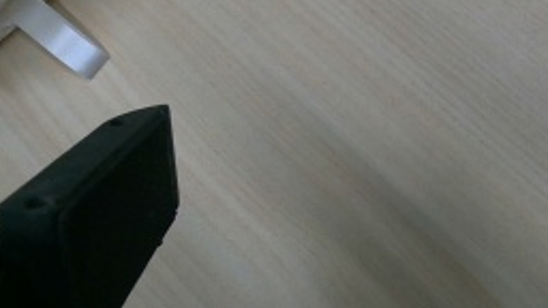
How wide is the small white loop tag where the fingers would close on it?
1.2 centimetres

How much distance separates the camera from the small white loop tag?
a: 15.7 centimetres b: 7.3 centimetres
a

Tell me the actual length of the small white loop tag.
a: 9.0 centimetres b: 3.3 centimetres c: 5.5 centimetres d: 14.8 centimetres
b

